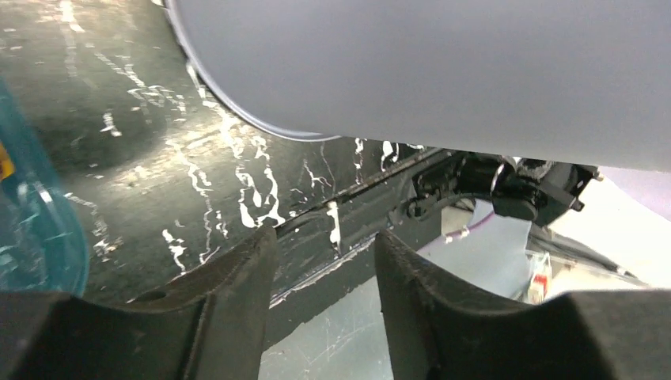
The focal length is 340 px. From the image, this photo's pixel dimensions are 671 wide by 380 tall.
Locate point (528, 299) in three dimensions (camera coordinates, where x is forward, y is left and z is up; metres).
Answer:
(0.792, -0.465, -0.248)

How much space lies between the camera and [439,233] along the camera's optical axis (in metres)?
0.504

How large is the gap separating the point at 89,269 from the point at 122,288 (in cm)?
2.9

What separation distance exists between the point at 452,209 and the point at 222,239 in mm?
341

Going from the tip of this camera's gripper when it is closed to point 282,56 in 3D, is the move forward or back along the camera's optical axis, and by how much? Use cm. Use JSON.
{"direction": "forward", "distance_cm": 3.5}

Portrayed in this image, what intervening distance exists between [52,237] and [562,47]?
0.295 meters

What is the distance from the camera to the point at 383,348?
500 mm

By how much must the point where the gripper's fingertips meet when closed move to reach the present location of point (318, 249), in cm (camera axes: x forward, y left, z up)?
(22.6, 1.0, -4.4)

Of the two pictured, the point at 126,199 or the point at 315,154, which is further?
the point at 315,154

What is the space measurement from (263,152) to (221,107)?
0.053 m

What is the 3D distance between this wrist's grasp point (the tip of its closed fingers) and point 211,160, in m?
0.165

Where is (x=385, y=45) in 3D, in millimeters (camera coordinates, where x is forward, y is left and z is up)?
(138, -23, 60)

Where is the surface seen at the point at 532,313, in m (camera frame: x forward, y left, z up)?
(0.039, -0.024, -0.014)

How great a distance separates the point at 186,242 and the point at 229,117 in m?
0.109

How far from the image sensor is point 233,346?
8.4cm

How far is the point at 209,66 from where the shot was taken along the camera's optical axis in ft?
0.808

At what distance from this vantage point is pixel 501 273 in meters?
0.679

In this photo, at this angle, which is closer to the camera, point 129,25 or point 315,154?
point 129,25

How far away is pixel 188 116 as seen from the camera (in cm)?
25.8

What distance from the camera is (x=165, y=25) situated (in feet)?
0.767

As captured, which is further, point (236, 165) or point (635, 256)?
point (635, 256)

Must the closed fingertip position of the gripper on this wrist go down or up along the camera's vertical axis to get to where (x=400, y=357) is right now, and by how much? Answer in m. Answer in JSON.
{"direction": "down", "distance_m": 0.028}

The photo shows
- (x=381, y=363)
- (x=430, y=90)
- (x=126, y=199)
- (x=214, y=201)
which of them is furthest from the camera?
(x=381, y=363)

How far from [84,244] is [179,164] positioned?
0.280 ft

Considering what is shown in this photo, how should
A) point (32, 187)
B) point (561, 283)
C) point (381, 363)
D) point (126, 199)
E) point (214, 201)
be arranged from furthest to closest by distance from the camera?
point (561, 283), point (381, 363), point (214, 201), point (126, 199), point (32, 187)

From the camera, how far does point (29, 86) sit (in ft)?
0.659

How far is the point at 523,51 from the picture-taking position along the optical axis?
109mm
